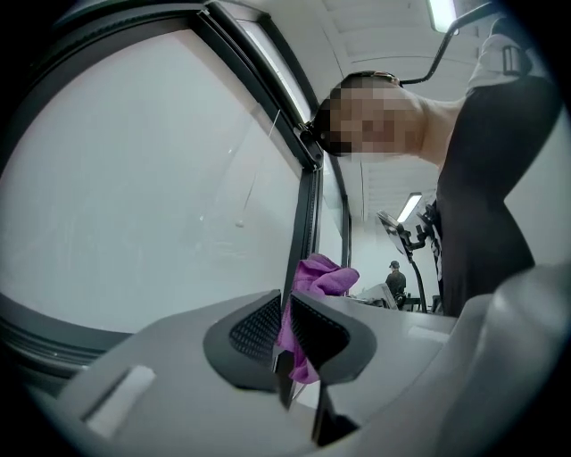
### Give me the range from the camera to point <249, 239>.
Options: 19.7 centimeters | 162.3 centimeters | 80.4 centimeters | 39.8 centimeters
39.8 centimeters

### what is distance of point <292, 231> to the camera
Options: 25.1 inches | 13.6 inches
25.1 inches

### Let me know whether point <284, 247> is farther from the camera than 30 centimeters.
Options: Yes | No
Yes

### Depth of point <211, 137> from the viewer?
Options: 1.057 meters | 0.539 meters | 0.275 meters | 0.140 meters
0.275 meters

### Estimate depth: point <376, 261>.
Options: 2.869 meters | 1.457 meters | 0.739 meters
2.869 meters

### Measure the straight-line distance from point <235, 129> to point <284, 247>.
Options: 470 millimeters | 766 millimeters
470 millimeters

